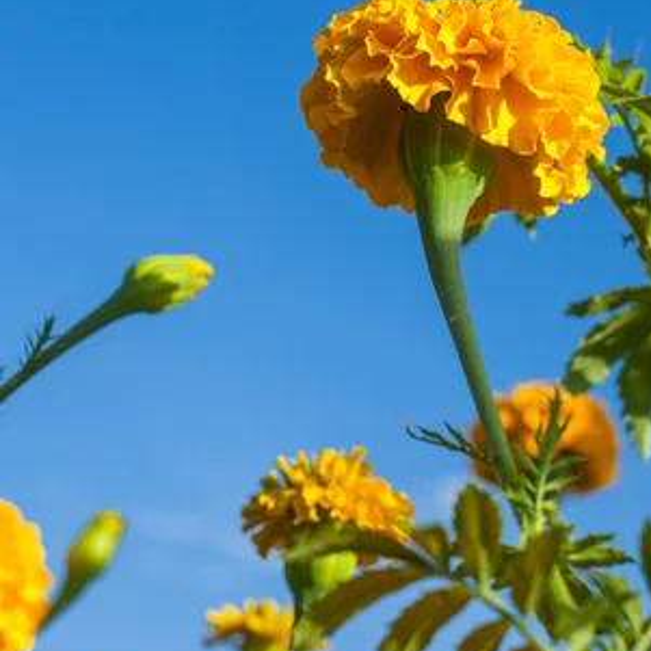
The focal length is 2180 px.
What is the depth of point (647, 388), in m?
0.744
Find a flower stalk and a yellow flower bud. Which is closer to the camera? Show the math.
Flower stalk: at (440, 223), depth ≈ 56.7 cm
Yellow flower bud: at (165, 282), depth ≈ 65.2 cm
Depths: 56.7 < 65.2
Closer to the camera: flower stalk
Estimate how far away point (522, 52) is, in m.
0.588
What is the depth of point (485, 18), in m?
0.594
